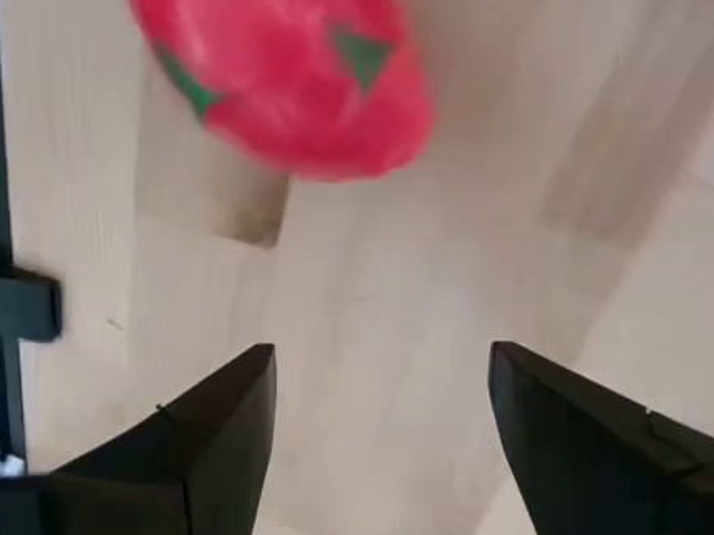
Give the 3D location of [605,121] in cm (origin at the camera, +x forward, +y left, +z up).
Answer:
(13.1, -5.9, 3.5)

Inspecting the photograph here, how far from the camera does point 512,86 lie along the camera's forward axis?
0.131m

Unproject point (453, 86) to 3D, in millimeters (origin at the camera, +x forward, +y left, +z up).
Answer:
(133, -23, 44)

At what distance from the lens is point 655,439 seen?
0.067m

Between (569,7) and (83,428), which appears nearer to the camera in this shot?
(569,7)

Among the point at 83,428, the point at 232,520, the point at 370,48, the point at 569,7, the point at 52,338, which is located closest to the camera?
the point at 232,520

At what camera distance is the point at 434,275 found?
0.514 feet

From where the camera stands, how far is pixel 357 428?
0.188 m

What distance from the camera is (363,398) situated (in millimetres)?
182

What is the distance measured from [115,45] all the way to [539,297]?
0.447ft

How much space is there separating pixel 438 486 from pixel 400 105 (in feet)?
0.465

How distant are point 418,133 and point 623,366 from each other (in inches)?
3.80

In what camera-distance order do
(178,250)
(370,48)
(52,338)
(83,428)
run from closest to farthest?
(370,48) < (178,250) < (52,338) < (83,428)

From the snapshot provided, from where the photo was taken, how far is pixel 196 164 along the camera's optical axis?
6.06 inches

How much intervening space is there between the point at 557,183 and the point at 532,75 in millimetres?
28

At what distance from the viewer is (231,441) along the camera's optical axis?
0.238 feet

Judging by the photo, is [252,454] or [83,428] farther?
[83,428]

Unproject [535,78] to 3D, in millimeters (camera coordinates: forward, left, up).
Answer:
(129, -42, 45)

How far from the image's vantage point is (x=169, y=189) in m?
0.159

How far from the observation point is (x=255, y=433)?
0.280 ft

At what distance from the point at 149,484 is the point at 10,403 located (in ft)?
0.680

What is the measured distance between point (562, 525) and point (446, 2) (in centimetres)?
11.0
